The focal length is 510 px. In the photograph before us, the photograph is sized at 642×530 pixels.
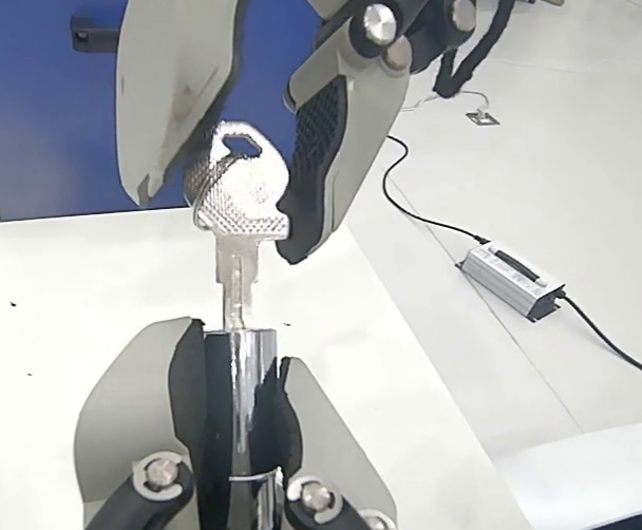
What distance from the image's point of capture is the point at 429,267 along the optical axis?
1676 millimetres

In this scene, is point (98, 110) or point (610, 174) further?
point (610, 174)

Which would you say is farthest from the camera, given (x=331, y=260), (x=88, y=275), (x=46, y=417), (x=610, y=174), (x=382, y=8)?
(x=610, y=174)

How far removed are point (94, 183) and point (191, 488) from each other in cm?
61.0

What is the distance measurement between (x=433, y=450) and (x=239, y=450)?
312 millimetres

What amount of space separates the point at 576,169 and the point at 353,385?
226.6 cm

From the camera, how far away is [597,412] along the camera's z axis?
129.1cm

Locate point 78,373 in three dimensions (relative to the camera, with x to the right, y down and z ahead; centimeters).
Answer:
(-19.7, 8.5, 38.3)

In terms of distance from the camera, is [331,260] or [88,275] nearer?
[88,275]

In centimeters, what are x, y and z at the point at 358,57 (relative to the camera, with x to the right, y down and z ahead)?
(0.9, -4.9, 13.6)

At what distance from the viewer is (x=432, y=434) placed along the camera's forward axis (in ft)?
1.29

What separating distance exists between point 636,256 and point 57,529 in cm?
205.9

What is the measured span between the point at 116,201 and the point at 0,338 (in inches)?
10.77

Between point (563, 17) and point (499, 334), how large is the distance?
12.549 ft

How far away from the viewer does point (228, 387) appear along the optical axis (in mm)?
109

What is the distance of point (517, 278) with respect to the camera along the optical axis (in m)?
1.56

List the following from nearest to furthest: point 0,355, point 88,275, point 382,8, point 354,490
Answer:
point 354,490
point 382,8
point 0,355
point 88,275

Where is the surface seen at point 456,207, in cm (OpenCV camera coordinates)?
(48.4, -19.9, 198.7)

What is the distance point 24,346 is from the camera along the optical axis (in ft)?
1.30

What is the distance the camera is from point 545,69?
337.5 centimetres

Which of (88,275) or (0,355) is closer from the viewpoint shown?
(0,355)

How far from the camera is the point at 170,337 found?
11.0cm

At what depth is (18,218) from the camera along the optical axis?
24.18 inches
